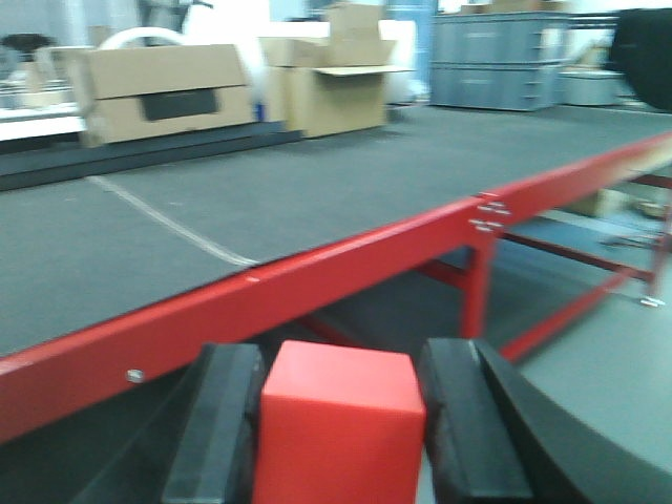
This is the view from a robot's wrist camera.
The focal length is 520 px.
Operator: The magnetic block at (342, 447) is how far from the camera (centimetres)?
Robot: 10.0 cm
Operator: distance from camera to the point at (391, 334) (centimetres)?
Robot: 196.1 cm
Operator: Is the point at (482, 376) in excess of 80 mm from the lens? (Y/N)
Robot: Y
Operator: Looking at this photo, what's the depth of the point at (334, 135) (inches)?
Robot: 74.5 in
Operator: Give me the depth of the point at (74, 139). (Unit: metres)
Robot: 1.419 m
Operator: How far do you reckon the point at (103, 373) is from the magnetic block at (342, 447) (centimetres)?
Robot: 68.2 cm
